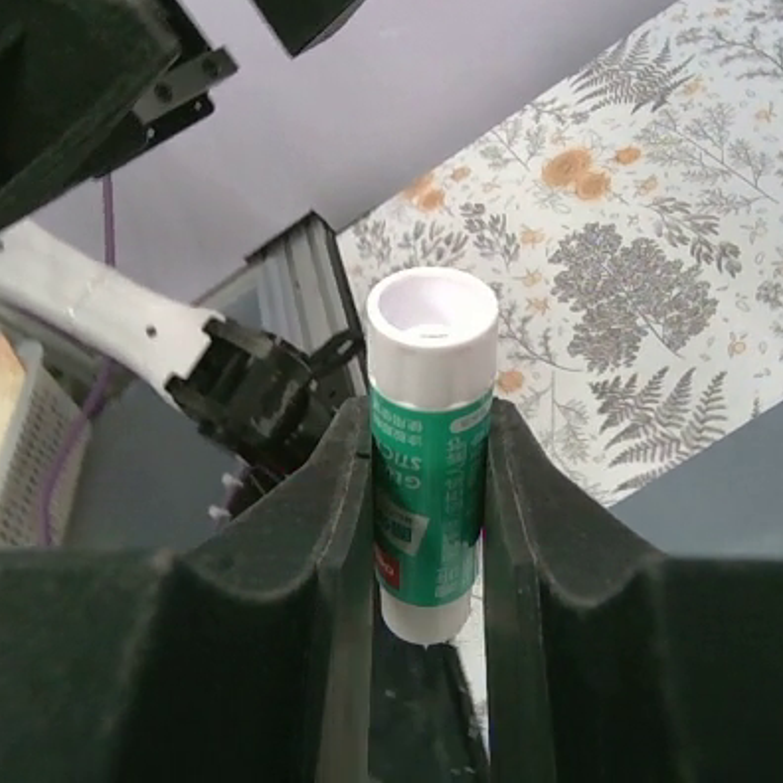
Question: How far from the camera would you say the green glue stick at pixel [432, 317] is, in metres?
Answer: 0.112 metres

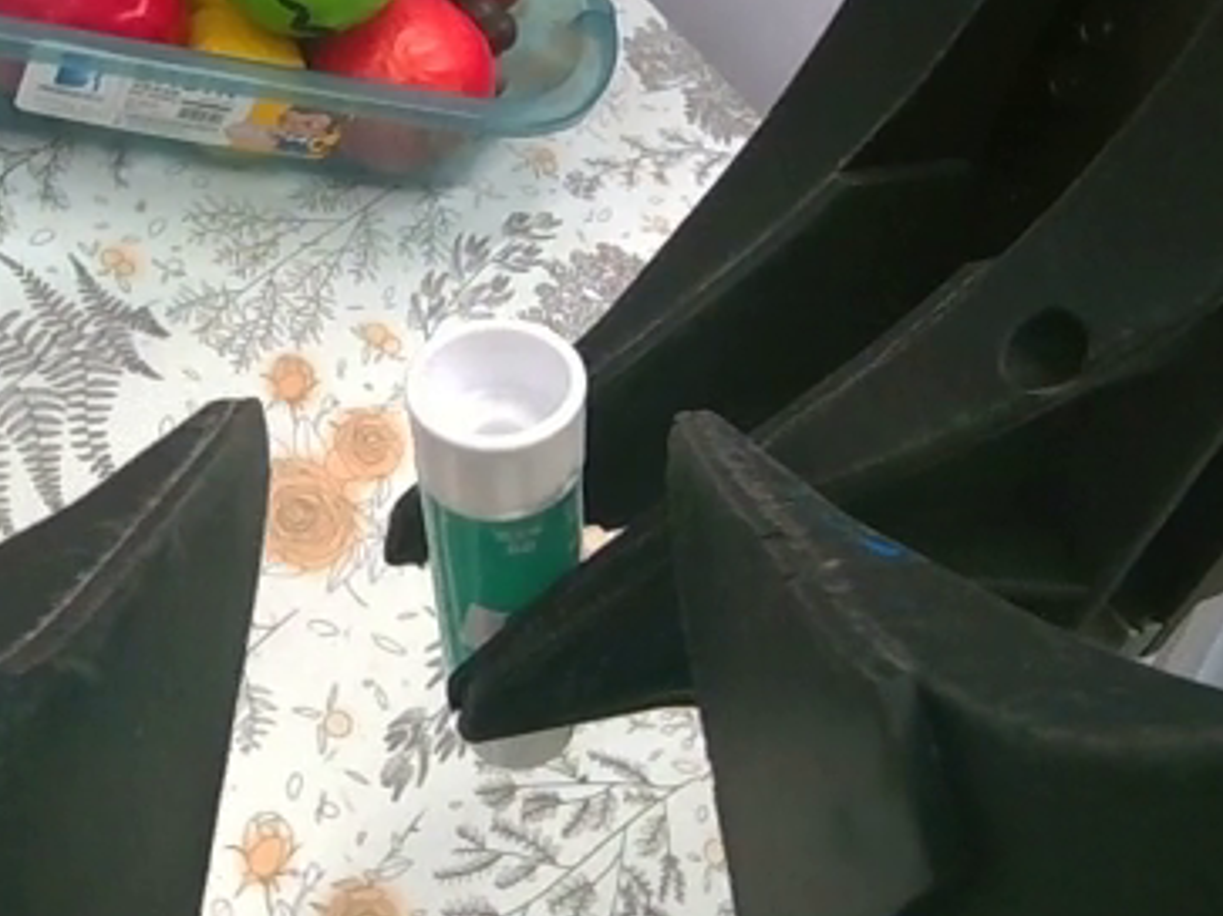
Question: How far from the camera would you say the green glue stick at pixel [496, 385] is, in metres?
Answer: 0.148 metres

